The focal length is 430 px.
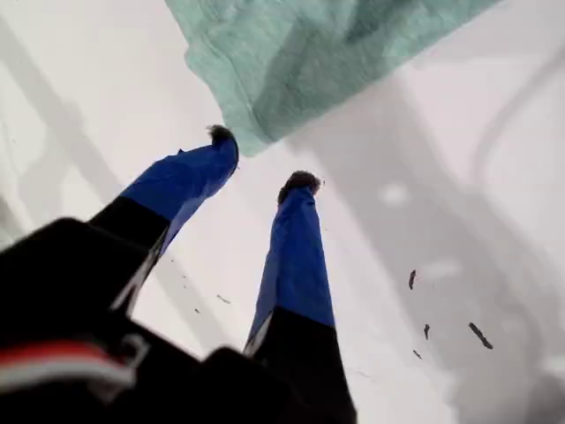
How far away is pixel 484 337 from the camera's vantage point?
0.207 meters

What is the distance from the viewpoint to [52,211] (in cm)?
36.1

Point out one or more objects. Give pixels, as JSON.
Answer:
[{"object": "t-shirt", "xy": [300, 52]}]
